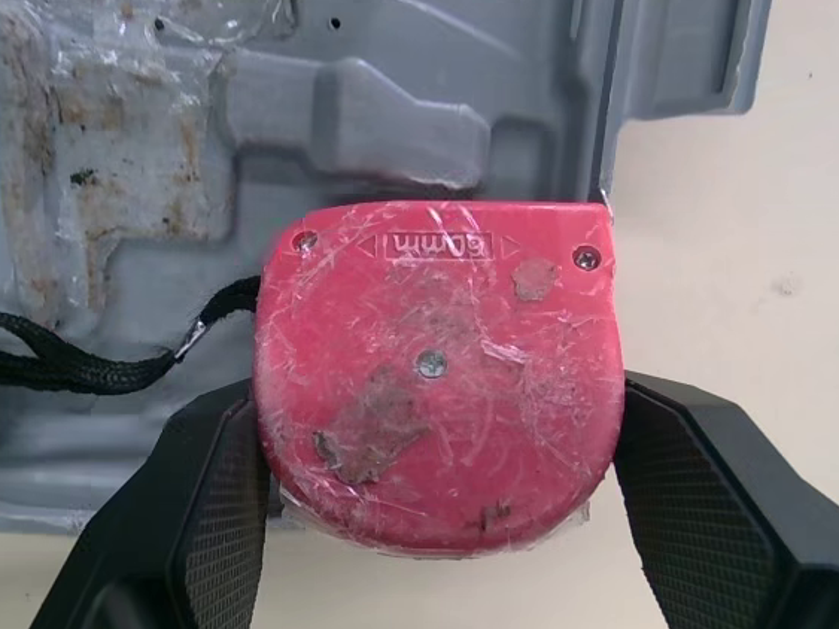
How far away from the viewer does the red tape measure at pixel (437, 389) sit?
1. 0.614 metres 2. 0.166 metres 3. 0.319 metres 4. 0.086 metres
4.

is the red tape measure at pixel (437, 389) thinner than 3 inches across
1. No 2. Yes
2.

